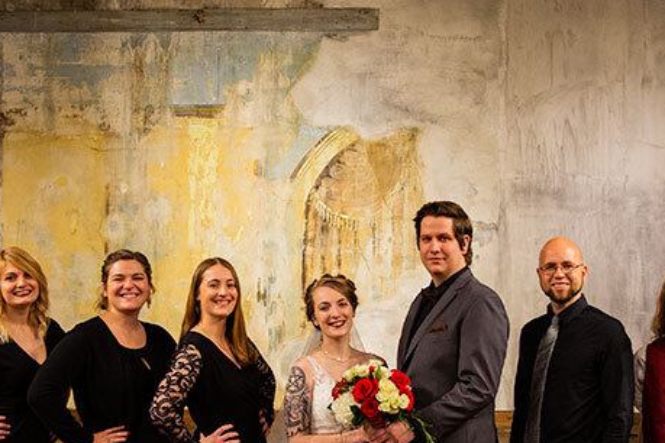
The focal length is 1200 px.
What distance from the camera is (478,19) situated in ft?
39.1

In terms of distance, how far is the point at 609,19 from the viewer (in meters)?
11.9

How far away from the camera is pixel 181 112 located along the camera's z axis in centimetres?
1190

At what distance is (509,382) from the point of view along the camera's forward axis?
11.6 meters

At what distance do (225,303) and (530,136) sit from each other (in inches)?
315

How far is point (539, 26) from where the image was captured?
39.1ft

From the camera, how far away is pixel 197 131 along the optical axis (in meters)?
11.9

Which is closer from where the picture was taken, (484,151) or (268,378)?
(268,378)

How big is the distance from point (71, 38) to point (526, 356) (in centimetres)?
866

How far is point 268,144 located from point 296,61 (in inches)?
33.5

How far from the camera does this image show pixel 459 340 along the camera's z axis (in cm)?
412

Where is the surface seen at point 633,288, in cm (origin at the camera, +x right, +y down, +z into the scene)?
(297, 67, 1174)

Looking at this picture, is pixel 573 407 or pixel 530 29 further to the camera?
pixel 530 29

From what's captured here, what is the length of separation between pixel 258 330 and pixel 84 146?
8.18 ft

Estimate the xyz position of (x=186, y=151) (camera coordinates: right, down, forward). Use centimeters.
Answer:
(-143, -68, 1186)

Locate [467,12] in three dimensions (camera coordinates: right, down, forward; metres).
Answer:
(1.32, -2.03, 11.92)

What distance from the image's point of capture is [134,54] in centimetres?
1196

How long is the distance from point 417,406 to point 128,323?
1130 millimetres

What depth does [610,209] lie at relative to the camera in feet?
38.7

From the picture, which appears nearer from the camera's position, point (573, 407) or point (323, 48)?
point (573, 407)

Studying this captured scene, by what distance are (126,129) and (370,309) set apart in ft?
9.76
